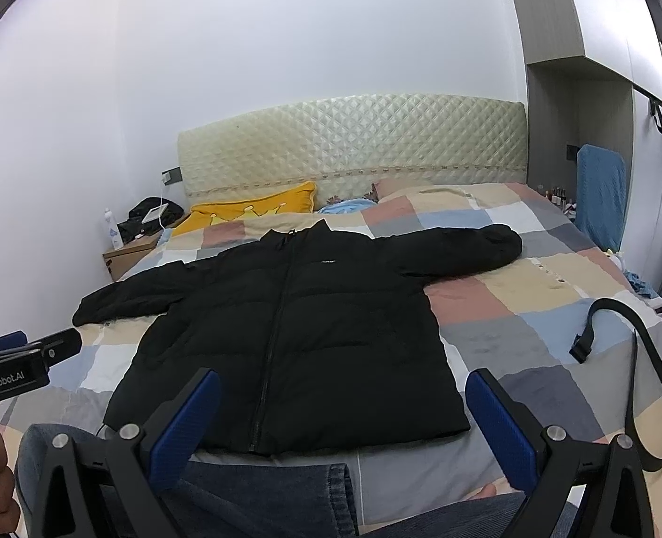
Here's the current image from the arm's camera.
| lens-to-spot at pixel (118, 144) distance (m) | 1.29 |
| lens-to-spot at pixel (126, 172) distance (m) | 1.39 |
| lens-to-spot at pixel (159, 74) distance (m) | 1.15 |
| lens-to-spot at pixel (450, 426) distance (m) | 0.30 |
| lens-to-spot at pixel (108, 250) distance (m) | 1.25 |
